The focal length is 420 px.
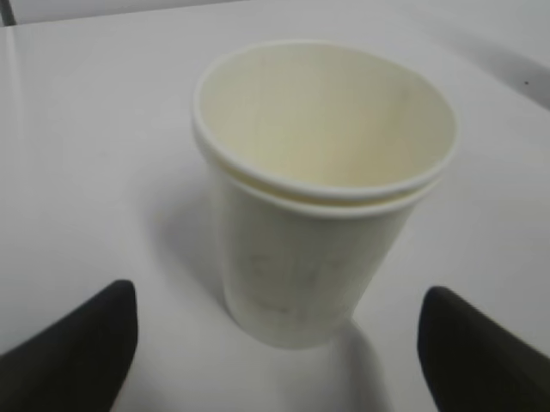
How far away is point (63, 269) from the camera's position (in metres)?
0.162

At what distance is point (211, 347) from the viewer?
0.143 m

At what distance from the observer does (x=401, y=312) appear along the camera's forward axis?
0.159 m

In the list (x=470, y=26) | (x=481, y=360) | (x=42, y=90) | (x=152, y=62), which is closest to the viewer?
(x=481, y=360)

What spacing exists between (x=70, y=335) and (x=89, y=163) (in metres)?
0.148

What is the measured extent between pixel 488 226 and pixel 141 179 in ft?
0.544

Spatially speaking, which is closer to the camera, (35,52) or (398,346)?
(398,346)

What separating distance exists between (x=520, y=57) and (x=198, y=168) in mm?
297

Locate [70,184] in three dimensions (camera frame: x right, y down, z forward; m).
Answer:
(-0.095, -0.003, 0.198)

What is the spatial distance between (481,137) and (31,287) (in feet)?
0.806

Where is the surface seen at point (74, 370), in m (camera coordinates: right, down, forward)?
(-0.036, 0.032, 0.076)

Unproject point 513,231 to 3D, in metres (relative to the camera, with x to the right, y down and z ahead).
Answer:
(0.110, 0.018, 0.198)

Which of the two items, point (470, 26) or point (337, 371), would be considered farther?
point (470, 26)

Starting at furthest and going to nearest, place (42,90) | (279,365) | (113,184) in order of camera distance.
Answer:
(42,90)
(113,184)
(279,365)

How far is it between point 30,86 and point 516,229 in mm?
281

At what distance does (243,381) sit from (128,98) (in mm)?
189

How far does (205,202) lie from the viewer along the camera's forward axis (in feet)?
0.643

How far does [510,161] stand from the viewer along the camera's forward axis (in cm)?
24.0

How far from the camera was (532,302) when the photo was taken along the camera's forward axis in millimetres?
168

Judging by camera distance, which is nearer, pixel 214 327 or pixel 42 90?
pixel 214 327

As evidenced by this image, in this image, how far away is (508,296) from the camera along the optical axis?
6.65 inches

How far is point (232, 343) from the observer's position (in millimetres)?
144

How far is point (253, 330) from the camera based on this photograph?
145 millimetres
